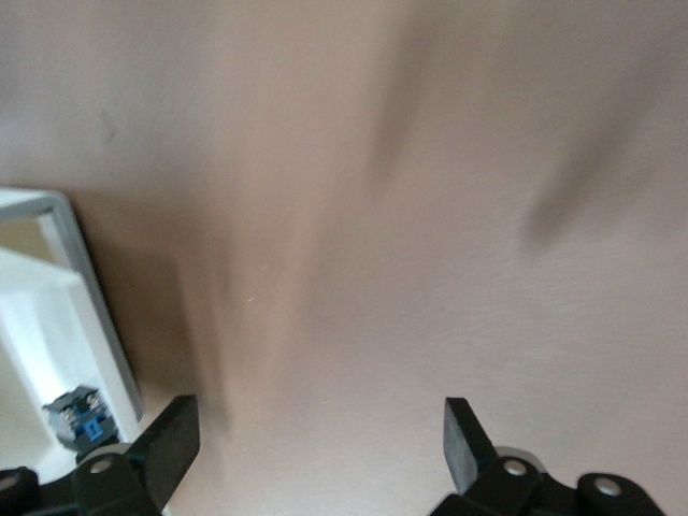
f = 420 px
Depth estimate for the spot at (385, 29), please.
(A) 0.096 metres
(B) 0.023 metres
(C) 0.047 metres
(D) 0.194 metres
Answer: (D)
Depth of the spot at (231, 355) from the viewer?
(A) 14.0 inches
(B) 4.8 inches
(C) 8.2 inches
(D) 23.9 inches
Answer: (A)
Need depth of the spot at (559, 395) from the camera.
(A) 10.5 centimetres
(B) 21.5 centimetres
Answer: (B)
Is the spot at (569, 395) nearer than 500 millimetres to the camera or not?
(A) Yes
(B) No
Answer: (A)
